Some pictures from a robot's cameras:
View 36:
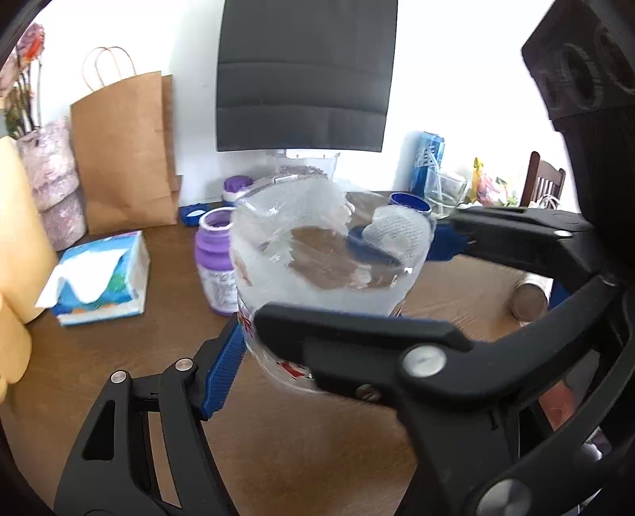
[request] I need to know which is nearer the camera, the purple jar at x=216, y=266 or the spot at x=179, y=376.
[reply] spot at x=179, y=376
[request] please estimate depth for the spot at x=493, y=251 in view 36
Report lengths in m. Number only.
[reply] 0.087
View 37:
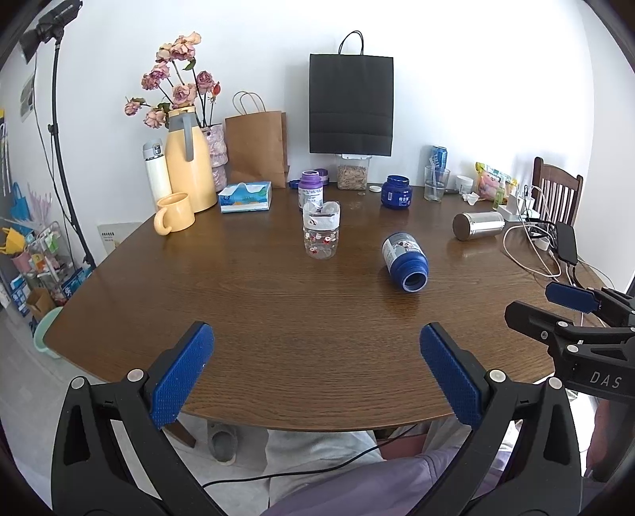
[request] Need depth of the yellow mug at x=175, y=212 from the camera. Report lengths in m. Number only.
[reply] 0.526
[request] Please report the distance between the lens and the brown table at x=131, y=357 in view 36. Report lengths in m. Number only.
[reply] 0.175
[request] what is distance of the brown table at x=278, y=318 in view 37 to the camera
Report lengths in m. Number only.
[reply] 0.326
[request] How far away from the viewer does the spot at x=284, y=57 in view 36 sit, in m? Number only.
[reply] 0.244
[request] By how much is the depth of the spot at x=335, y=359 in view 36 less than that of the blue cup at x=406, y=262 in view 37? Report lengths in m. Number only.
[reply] 0.294
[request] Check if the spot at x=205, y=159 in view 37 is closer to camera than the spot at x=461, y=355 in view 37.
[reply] No
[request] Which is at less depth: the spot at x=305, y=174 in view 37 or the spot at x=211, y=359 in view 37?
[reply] spot at x=211, y=359 in view 37
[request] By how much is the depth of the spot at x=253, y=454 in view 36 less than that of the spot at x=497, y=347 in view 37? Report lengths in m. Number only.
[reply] 0.122
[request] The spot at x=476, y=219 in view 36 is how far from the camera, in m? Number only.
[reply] 0.092
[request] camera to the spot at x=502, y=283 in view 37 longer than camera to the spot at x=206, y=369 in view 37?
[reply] Yes
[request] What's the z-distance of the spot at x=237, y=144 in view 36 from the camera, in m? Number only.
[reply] 0.298
